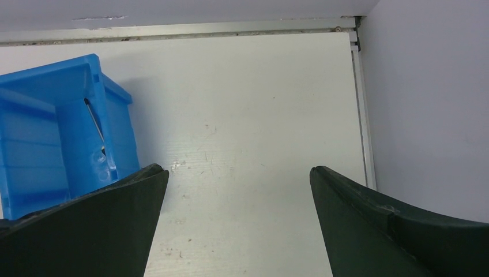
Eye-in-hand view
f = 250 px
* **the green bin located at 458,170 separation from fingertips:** Not in view
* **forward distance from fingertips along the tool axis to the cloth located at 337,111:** Not in the image
